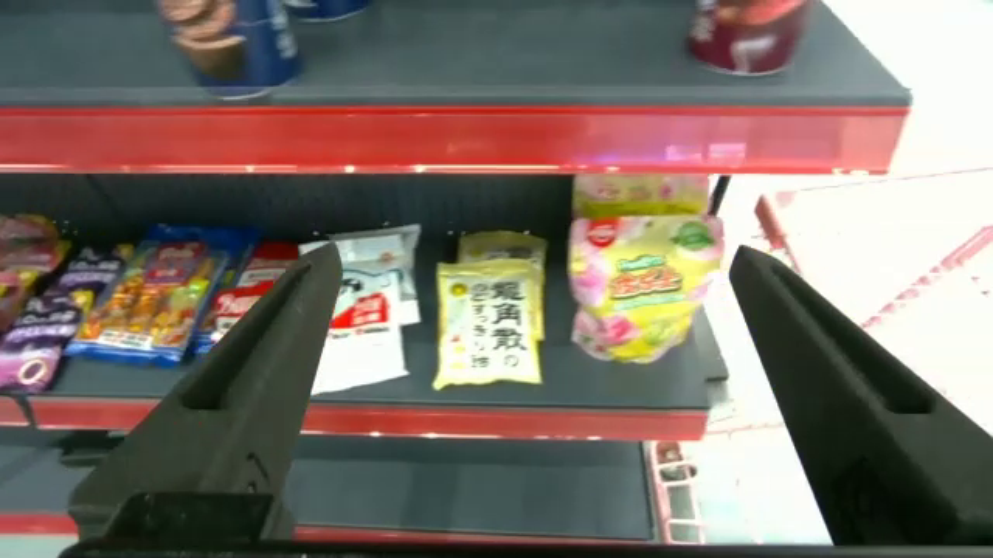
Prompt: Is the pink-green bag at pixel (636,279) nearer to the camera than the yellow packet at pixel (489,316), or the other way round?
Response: The pink-green bag

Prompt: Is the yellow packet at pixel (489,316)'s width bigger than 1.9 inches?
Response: Yes

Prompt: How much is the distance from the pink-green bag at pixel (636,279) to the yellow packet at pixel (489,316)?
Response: 7.9 inches

